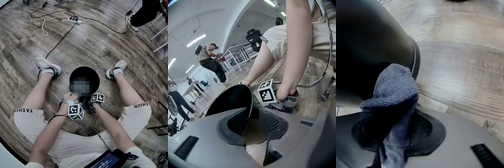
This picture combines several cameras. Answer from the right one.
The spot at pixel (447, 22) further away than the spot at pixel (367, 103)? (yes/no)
yes

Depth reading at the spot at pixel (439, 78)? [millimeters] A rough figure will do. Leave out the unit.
111

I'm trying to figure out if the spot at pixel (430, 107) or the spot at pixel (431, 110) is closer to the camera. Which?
spot at pixel (431, 110)

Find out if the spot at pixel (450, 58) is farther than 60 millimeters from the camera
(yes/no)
yes

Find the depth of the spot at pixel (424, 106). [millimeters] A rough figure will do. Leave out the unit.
111

